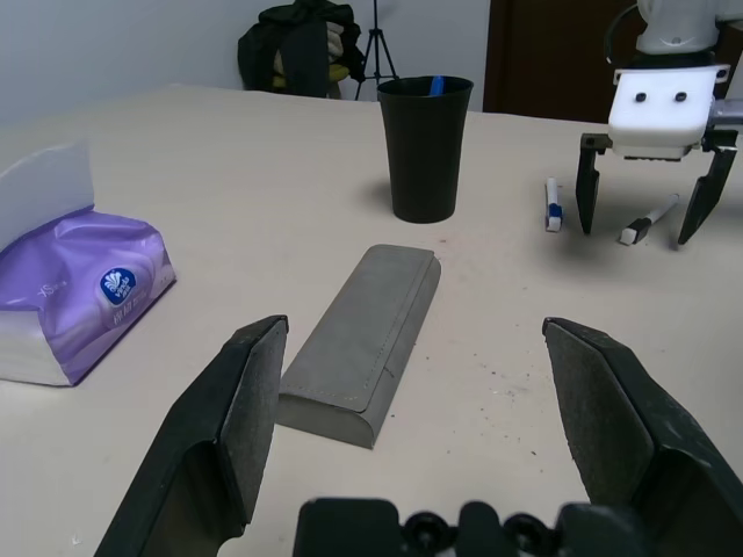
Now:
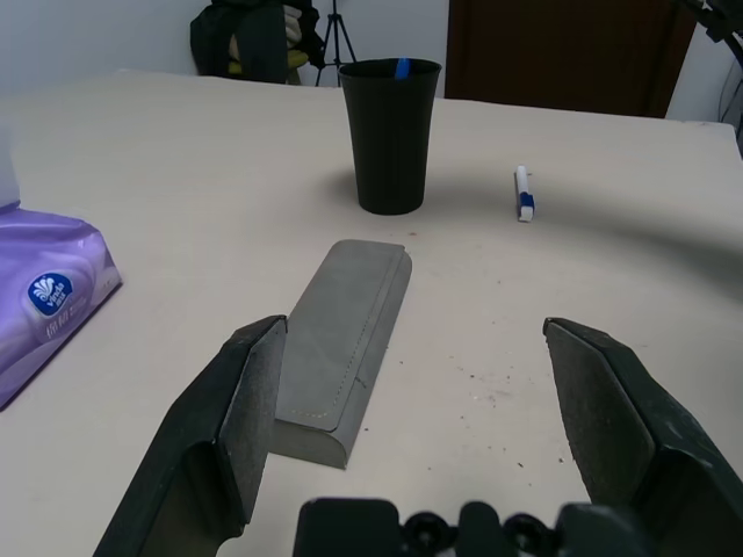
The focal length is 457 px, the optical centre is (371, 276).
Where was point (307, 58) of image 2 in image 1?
[347, 72]
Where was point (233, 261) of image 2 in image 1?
[276, 263]
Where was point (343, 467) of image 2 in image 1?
[370, 446]
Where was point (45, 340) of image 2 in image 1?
[112, 326]
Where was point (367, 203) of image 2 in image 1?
[401, 212]
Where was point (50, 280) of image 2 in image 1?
[118, 274]
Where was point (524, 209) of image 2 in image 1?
[552, 219]
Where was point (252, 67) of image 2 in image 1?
[295, 81]
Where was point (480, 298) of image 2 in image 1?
[504, 302]
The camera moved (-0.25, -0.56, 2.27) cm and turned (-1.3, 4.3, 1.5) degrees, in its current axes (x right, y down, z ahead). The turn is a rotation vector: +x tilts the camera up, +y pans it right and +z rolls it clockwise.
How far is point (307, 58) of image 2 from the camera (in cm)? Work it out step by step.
Same point in image 1: (347, 72)
Lens distortion: small
Corrected for the turn = (347, 72) rotated by (1.3, -4.3, -1.5) degrees = (306, 59)
Disparity in x = 306 - 307 = -1 px, too small to triangulate
Depth ≈ 166.8 cm
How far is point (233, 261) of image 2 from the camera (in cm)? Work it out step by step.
Same point in image 1: (276, 263)
Lens distortion: small
Corrected for the turn = (276, 263) rotated by (1.3, -4.3, -1.5) degrees = (239, 255)
Disparity in x = 239 - 233 = 6 px, too small to triangulate
Depth ≈ 34.5 cm
